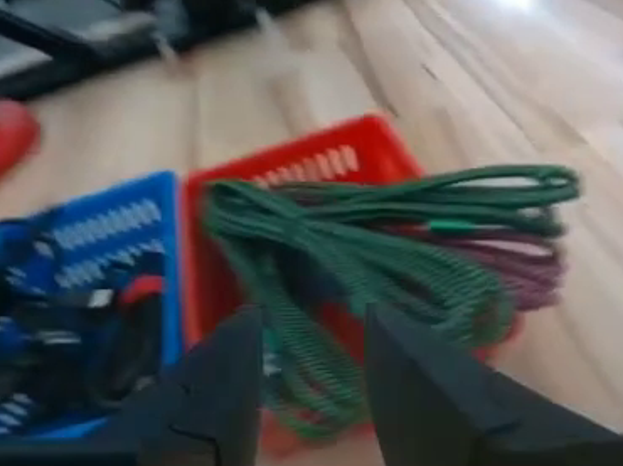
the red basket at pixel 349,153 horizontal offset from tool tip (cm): 3 right
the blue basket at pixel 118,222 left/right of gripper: left
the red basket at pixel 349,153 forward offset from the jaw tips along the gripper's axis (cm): 19
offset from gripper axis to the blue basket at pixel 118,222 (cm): 9 left / 5 down
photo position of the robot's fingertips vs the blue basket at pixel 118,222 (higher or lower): lower
